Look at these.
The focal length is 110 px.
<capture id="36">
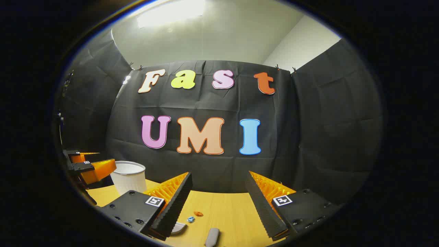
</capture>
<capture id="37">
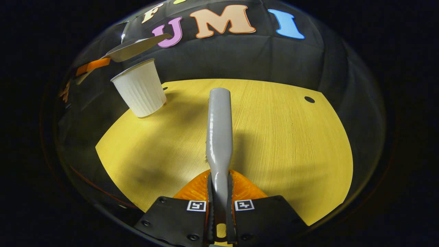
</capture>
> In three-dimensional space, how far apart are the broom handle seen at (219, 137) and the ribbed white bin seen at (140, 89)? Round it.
13 inches.
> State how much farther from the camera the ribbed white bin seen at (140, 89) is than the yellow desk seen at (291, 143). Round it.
2 inches.
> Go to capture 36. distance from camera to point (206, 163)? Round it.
29 inches.
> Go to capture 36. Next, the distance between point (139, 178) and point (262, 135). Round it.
31 inches.
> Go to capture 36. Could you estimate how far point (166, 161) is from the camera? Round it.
29 inches.
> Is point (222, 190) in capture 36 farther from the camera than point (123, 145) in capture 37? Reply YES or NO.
YES.
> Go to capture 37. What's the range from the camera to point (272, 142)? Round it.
9 inches.
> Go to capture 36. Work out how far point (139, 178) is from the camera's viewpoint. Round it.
13 inches.
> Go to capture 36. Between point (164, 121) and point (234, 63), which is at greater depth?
Point (234, 63).
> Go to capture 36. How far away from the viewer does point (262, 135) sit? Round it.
31 inches.
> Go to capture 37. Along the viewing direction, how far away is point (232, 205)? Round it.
3 inches.
